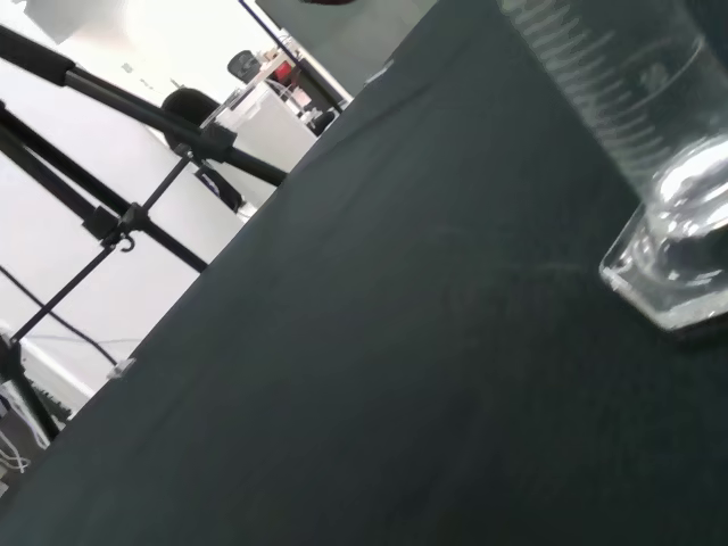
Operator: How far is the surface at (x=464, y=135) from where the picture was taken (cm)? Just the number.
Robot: 36.8
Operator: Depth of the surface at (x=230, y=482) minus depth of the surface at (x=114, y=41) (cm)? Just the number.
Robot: -658.0
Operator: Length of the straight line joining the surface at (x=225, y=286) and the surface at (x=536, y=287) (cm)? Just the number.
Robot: 36.0
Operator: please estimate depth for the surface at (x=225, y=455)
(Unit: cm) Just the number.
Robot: 28.3
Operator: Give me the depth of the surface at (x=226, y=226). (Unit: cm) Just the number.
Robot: 269.7
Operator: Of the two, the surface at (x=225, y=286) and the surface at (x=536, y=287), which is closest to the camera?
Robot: surface at (x=536, y=287)
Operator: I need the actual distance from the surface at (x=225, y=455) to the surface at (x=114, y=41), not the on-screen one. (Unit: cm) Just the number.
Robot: 737.0
